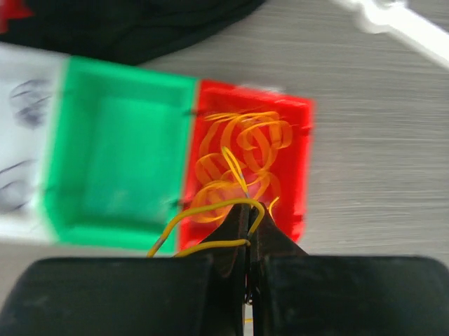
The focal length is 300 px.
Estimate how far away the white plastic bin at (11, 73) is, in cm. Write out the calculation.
Actual size ~ 18.4 cm
Edge pixels: (2, 238), (14, 45)
Size in the image = sqrt((14 - 2)**2 + (238 - 45)**2) = 193 px
Depth = focal length * actual size / size in the image = 300 * 18.4 / 193 = 28.6 cm
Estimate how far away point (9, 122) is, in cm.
33.2
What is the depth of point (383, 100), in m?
0.413
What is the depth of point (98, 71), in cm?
27.9
